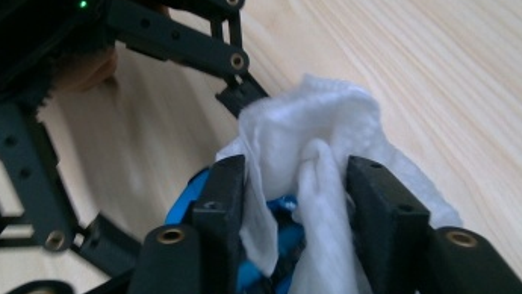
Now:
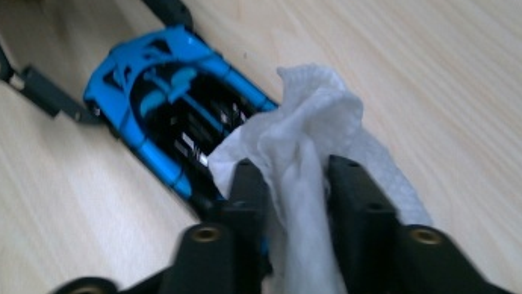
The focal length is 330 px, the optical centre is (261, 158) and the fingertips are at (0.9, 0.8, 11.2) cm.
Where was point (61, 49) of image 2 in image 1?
[133, 155]
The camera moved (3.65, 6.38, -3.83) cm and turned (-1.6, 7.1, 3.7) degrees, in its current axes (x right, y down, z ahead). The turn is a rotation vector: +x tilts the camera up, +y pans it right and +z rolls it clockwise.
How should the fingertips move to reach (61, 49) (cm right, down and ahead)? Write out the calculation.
Match in image 1: (133, 155)
Lens distortion: small
With the camera's turn undone = (133, 155) rotated by (1.6, -7.1, -3.7) degrees = (83, 155)
Disparity in y = 155 − 49 = 106 px
Pixels from centre = 155 − 158 = -3 px
Depth = (focal length × move down − pixels from centre × move ahead) ÷ disparity = (330 × 6.38 − (-3) × (-3.83)) ÷ 106 = (2105.4 − 11.49) ÷ 106 = 2093.91 ÷ 106 = 19.8 cm
Right of the camera ≈ -12.2 cm
Down from the camera ≈ -6.6 cm
From the fingertips = (right, down, depth) − fingertips = (-12.2, -6.6, 19.8) − (0.9, 0.8, 11.2) = (-13.1, -7.4, 8.6) cm
If I closed now, would that point be between the fingertips? no
